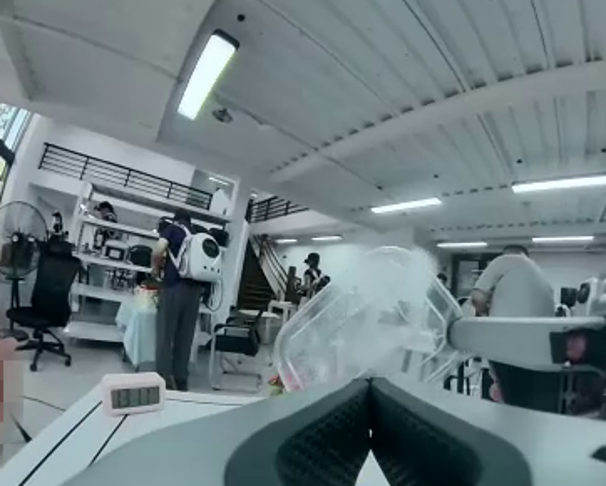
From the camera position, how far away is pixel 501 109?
1731 mm

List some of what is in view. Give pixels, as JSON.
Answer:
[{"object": "lid", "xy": [364, 317]}]

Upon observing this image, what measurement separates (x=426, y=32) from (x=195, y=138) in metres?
3.186

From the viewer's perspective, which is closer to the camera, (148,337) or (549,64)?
(549,64)

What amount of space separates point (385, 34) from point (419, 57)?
12.82 inches

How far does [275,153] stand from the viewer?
364.6 cm

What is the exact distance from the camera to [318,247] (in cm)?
522.2

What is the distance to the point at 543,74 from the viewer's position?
3.784 ft

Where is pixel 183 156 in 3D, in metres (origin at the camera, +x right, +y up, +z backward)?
(-1.816, 1.279, -3.719)

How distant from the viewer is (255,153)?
3742mm

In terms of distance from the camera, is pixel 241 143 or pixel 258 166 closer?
pixel 241 143

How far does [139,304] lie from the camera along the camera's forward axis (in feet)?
7.456

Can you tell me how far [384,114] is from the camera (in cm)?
235.7

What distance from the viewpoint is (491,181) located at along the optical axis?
9.506ft

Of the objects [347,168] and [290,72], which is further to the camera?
[347,168]

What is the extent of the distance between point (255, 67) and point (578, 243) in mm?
5846

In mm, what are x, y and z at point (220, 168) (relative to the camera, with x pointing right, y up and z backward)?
(-1323, 1165, -4003)

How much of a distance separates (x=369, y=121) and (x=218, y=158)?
2481 mm
